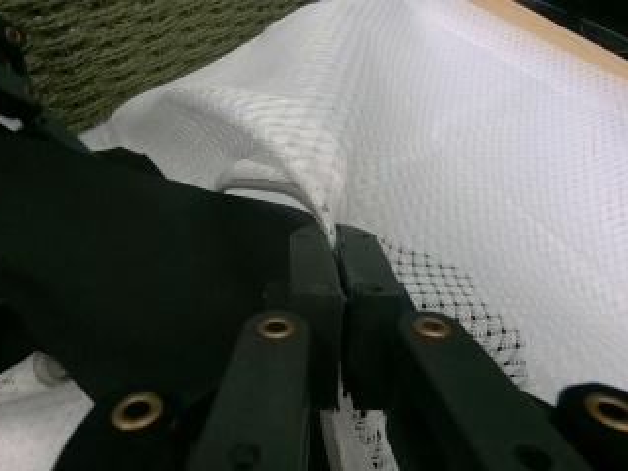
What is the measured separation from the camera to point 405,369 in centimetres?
7.0

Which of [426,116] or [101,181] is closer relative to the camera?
[101,181]

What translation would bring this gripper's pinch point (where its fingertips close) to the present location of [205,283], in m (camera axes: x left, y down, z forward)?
(0.039, 0.010, 0.029)

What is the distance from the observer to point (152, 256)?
144 mm

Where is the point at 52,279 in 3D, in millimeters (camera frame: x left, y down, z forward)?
(79, 13, 125)

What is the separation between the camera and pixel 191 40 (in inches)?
11.69

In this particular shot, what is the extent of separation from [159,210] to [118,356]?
0.195 ft

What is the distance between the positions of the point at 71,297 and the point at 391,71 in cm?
28.9

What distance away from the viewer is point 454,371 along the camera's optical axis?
6.3 centimetres

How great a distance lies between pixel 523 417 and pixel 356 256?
4.7cm

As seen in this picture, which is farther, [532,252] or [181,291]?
[532,252]

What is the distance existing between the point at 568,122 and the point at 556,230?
10.5cm

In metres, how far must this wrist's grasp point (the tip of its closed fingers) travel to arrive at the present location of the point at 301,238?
0.009

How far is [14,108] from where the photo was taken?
16.3 centimetres

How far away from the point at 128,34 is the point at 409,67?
0.207m

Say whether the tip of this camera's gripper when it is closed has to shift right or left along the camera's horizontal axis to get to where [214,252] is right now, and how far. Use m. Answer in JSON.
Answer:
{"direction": "left", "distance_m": 0.039}

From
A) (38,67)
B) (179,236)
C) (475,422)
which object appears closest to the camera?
(475,422)

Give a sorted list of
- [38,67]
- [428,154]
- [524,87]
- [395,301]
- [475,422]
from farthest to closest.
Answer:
1. [524,87]
2. [428,154]
3. [38,67]
4. [395,301]
5. [475,422]

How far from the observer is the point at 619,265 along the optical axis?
252mm

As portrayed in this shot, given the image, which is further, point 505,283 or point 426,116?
point 426,116

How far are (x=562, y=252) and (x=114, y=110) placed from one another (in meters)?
0.298

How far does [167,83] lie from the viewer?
0.995 feet

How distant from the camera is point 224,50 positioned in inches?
12.78

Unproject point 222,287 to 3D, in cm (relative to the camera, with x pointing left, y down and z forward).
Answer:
(3.1, 1.7, 14.1)

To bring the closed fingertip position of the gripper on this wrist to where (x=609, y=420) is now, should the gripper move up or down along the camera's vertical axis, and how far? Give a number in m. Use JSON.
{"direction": "down", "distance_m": 0.018}

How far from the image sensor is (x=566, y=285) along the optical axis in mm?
243

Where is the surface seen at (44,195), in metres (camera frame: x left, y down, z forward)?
(0.096, -0.014, 0.146)
